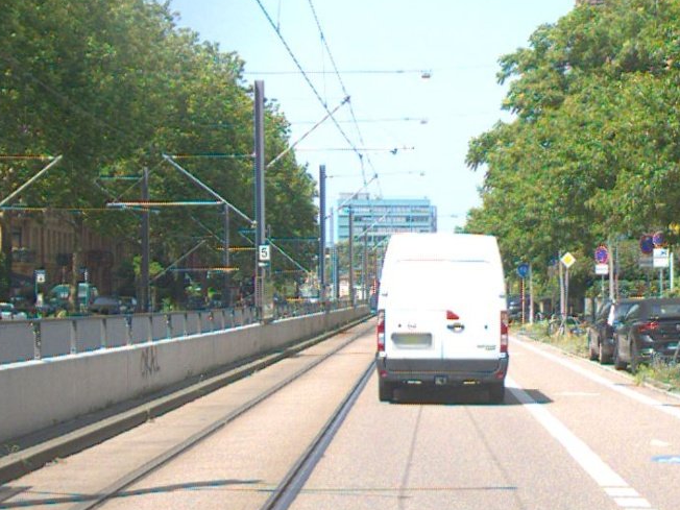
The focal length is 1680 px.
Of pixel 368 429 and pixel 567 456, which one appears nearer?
pixel 567 456

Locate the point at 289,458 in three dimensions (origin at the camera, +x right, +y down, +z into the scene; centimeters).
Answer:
(-52, 198, 1723)

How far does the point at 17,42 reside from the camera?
58.0m

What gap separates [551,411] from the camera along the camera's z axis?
24.4m

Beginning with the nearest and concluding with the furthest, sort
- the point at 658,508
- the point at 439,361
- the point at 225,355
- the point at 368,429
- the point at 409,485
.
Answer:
the point at 658,508
the point at 409,485
the point at 368,429
the point at 439,361
the point at 225,355

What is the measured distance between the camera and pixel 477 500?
13.7 meters

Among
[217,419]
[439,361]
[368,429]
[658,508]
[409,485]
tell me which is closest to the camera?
[658,508]

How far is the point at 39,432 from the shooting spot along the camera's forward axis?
1838 centimetres

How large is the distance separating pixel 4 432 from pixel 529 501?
5.89 metres

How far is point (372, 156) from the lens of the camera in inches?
1800

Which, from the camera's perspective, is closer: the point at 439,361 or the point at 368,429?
the point at 368,429

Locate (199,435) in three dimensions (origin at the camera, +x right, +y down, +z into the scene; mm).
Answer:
(-1680, 2070, 20416)

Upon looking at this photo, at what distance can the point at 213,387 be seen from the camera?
29358 millimetres

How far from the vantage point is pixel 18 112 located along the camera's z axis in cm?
6981

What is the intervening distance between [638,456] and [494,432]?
349 cm

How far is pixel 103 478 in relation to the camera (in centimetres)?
1552

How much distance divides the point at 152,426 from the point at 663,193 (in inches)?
522

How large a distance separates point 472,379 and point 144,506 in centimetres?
1217

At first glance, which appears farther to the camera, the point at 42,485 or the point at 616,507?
the point at 42,485

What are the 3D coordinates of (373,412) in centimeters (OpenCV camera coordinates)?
(49, 217, 2424)

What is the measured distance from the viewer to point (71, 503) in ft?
44.7

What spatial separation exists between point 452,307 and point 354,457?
26.0 ft

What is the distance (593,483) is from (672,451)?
10.8ft
